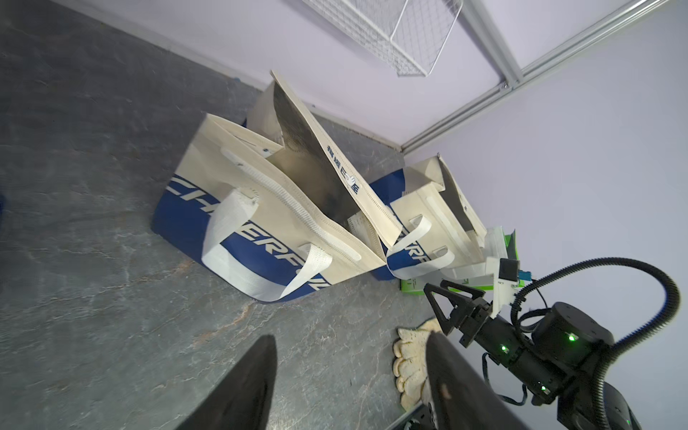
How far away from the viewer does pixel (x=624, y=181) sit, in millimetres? Approximately 550mm.
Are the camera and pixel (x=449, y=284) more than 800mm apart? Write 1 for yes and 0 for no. 0
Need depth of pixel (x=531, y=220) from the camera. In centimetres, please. Approximately 67.1cm.
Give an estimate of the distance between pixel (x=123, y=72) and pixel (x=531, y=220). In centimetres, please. Approximately 93.7cm.
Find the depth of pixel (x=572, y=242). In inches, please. Approximately 24.0in.
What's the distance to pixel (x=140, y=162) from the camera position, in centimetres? Approximately 35.8cm.
